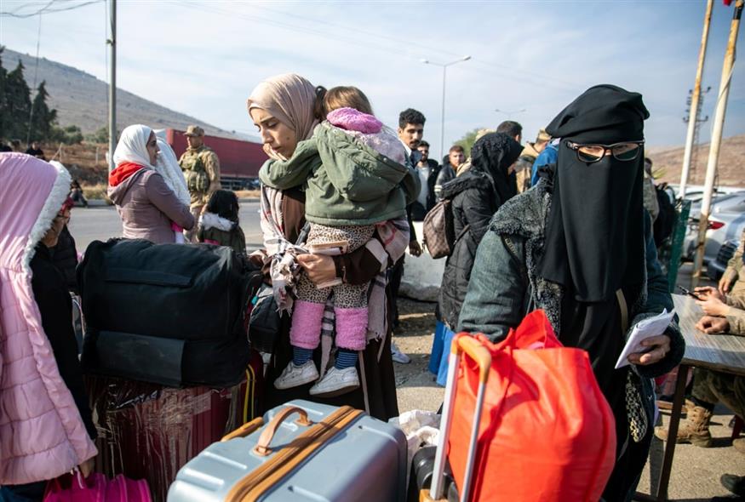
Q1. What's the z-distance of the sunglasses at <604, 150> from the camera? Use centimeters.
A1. 122.2 cm.

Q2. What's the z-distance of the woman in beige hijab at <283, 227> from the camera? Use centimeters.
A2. 152.7 cm.

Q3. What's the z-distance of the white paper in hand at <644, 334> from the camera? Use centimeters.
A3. 119.5 cm.

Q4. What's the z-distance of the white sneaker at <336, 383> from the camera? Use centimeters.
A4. 144.7 cm.

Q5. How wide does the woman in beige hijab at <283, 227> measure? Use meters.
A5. That'd be about 0.403 m.

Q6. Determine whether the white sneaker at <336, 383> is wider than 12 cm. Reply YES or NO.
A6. NO

